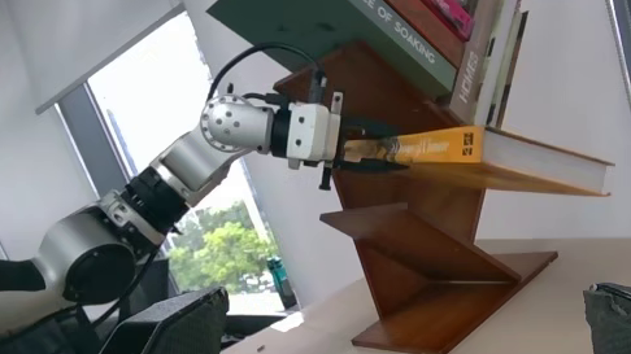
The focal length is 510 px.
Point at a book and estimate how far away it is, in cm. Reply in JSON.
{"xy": [488, 157], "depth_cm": 37.9}
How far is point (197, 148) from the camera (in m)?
0.488
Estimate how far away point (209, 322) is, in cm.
9.1
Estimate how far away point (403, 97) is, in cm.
57.3
